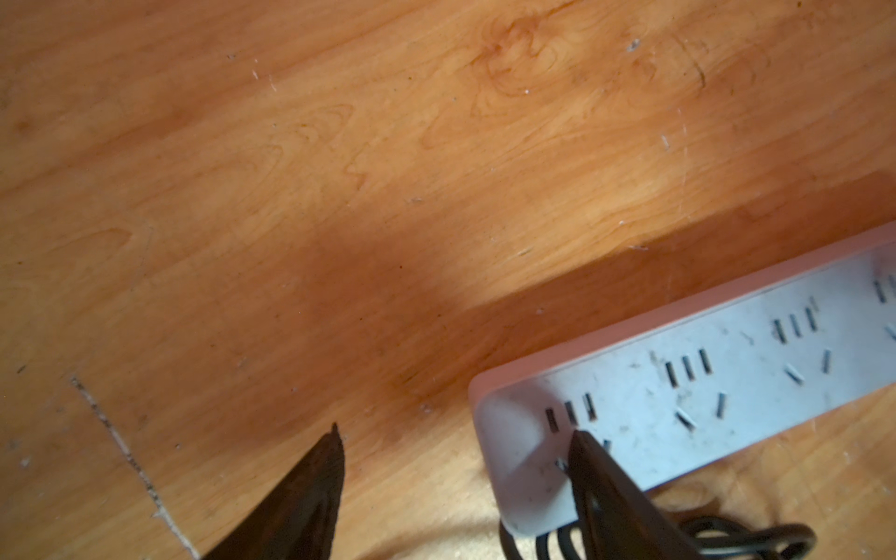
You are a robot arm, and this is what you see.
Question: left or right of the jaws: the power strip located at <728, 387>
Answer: Right.

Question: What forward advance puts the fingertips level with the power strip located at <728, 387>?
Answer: 0.012 m.

